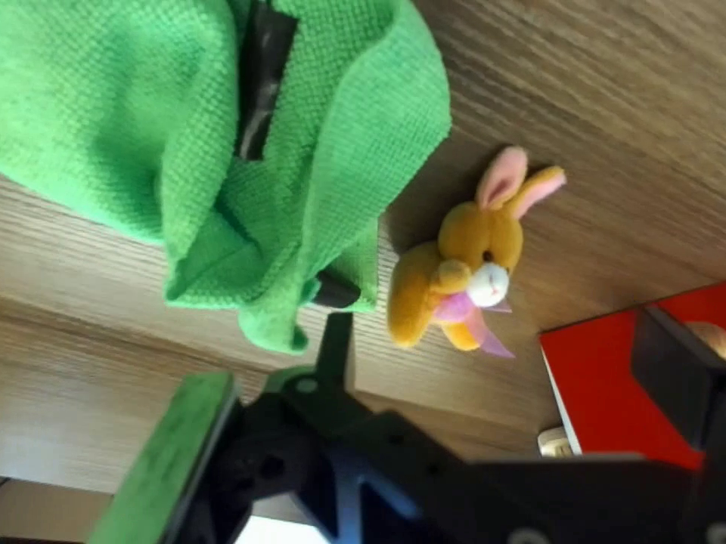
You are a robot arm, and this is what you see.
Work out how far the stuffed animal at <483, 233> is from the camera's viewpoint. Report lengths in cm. 21.1 cm
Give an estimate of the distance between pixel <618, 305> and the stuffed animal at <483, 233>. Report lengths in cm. 10.2 cm
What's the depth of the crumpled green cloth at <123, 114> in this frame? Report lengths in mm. 168 mm
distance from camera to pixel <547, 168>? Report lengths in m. 0.211 m
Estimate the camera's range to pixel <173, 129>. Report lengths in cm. 16.9 cm
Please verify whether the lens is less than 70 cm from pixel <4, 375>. Yes
